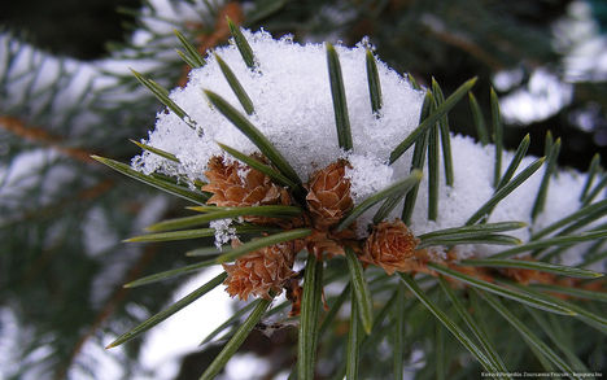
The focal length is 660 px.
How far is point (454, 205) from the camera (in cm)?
11.4
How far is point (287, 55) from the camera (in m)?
0.098
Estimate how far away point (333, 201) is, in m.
0.096
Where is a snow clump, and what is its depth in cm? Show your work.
Position in the image: (315, 132)
Edges: (175, 90), (576, 202)
Span in pixels = sqrt((576 - 175)**2 + (202 - 90)**2) = 416 px
Physical span ~ 6.1 cm
Distance = focal length * physical span / span in pixels = 660 * 6.1 / 416 = 9.7 cm
